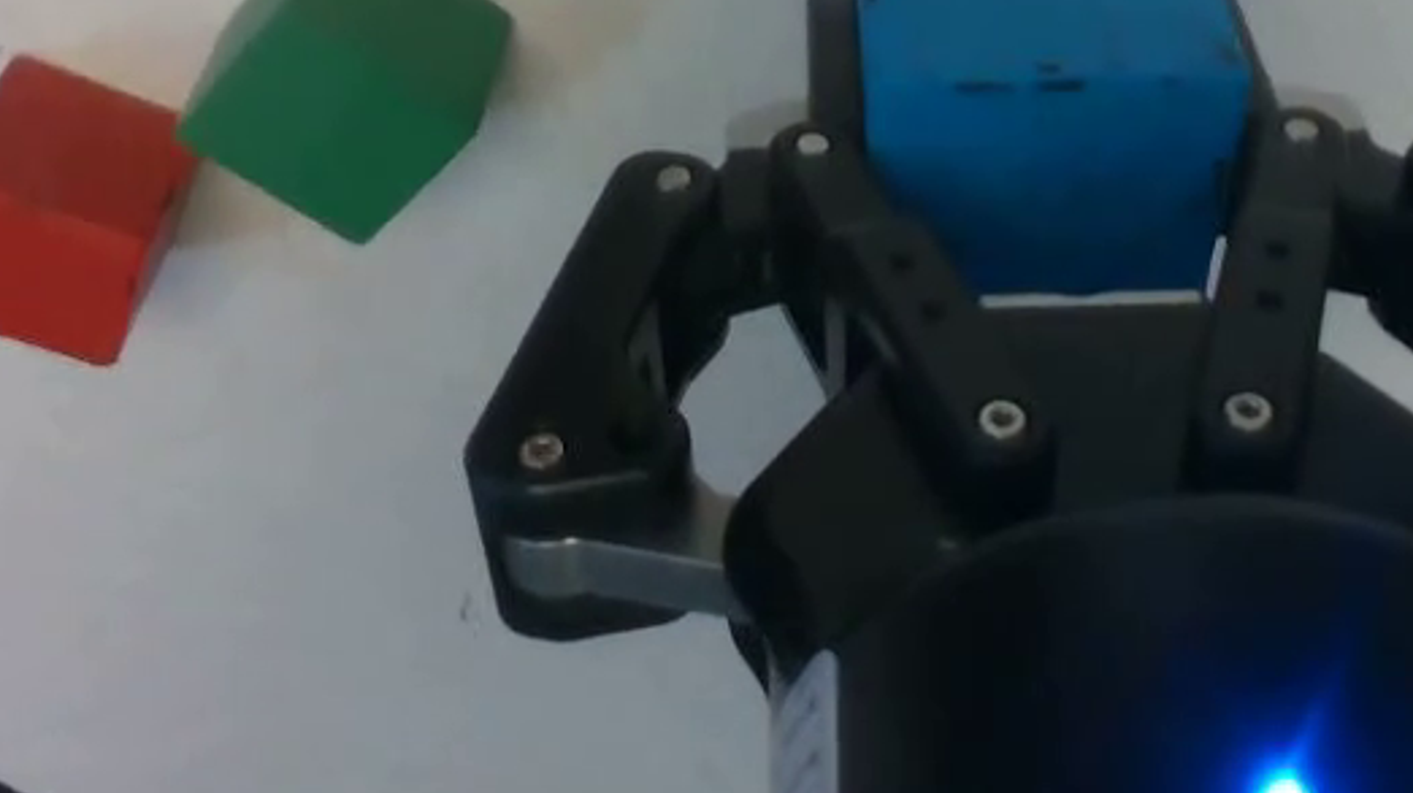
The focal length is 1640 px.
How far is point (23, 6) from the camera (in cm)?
40.8
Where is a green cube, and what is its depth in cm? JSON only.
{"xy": [353, 69], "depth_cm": 35.9}
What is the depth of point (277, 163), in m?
0.38
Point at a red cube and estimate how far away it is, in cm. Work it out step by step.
Position in the image: (71, 169)
Endpoints: (14, 335), (98, 84)
Size in pixels = √((98 − 14)² + (335 − 84)²) = 265 px
Actual size ≈ 6.6 cm
Depth = focal length × actual size ÷ size in pixels = 1640 × 6.6 ÷ 265 = 40.8 cm
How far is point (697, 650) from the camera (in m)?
0.59
